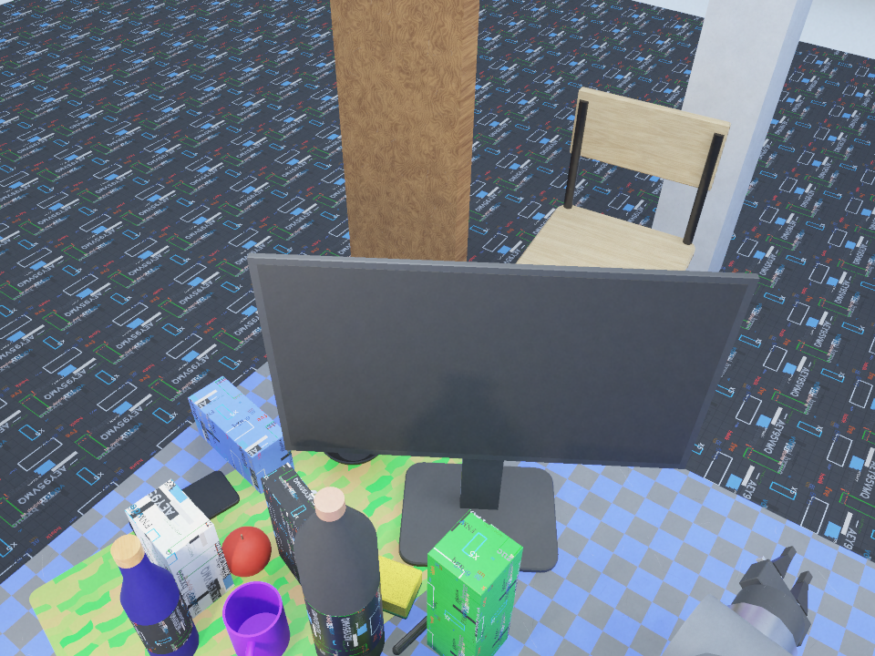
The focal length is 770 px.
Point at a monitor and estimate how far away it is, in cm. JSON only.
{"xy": [493, 375], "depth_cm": 89.1}
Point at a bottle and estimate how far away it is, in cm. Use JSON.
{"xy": [153, 601], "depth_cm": 84.3}
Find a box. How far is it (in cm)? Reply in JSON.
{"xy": [471, 589], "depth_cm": 78.8}
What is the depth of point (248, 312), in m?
2.715
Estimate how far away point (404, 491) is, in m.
1.120
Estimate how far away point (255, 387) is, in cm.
127.7
